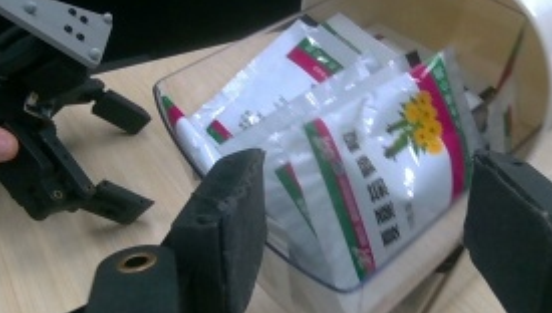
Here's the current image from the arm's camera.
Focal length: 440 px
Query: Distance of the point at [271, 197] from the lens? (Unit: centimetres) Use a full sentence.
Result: The camera sees the point at [271, 197] at a depth of 14.1 centimetres.
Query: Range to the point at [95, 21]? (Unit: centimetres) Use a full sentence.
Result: The point at [95, 21] has a depth from the camera of 27.6 centimetres.
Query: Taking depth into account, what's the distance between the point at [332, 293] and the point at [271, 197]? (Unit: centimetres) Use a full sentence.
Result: The straight-line distance between the point at [332, 293] and the point at [271, 197] is 3.5 centimetres.
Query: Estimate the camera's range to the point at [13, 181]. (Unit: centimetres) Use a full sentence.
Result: From the viewpoint of this photo, the point at [13, 181] is 26.1 centimetres away.
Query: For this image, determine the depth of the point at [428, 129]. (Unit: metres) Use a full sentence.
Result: The camera is separated from the point at [428, 129] by 0.148 metres.
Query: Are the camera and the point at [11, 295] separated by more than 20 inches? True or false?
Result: false
